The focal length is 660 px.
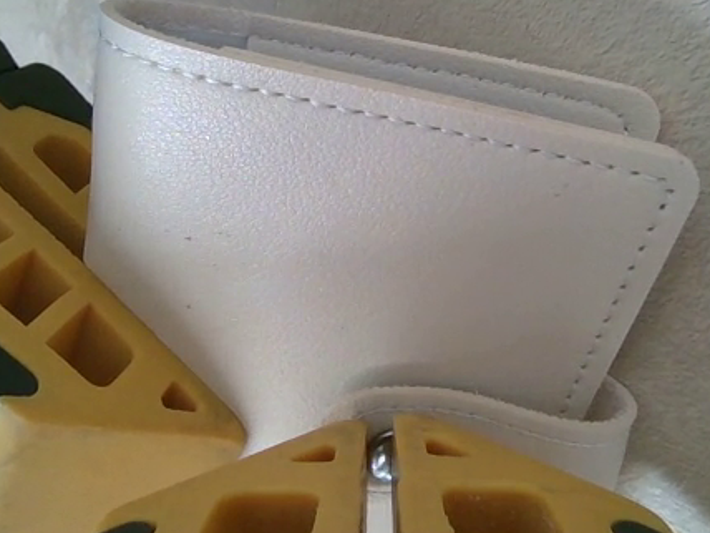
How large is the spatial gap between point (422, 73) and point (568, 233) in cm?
3.0

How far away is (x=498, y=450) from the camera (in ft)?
0.267

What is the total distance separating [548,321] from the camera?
82mm

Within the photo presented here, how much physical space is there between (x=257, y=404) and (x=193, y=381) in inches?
0.40

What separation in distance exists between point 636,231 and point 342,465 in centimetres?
4.4

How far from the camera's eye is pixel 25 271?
3.59 inches

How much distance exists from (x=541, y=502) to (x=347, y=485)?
0.021m

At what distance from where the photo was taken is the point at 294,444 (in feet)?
0.279

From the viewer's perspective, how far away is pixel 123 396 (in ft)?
0.293

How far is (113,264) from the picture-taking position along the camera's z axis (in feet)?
0.308

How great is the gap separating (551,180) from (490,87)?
1.9 centimetres

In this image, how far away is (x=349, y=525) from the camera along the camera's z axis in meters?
0.067

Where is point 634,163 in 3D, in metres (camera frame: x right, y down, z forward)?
(0.031, -0.011, 0.070)

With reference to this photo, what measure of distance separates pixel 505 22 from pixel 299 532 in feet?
0.253

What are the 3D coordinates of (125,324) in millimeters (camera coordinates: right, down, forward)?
(-33, 8, 96)

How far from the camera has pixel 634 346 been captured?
9.4cm

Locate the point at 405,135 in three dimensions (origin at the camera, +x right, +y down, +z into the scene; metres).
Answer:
(0.006, -0.015, 0.073)

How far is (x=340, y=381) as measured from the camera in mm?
92

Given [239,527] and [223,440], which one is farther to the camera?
[223,440]
